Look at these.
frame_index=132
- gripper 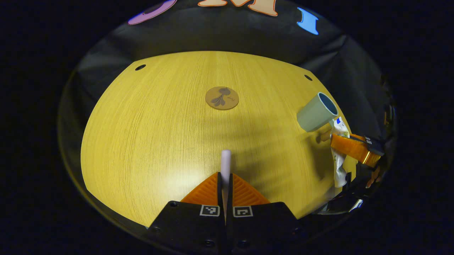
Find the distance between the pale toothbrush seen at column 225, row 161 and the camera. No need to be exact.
134 millimetres
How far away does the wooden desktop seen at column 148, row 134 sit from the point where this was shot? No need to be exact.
189 millimetres
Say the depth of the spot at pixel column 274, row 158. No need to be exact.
200 millimetres
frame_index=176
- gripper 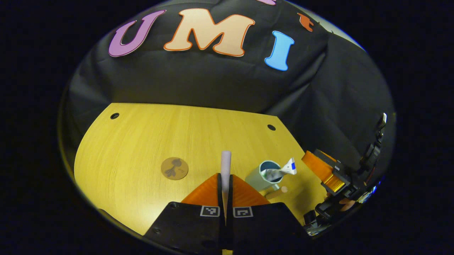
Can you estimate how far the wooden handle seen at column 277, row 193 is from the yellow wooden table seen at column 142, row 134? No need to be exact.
528 millimetres
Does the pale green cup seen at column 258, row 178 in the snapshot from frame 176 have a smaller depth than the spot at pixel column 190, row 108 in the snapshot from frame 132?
no
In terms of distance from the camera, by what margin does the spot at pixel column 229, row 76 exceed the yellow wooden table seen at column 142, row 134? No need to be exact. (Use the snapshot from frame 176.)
143 millimetres
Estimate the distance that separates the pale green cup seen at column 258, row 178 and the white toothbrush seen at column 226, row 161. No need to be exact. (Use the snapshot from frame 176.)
197 millimetres
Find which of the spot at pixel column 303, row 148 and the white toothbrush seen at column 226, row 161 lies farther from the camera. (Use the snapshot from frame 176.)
the spot at pixel column 303, row 148
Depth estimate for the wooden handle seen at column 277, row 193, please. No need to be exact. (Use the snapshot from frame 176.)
263 millimetres
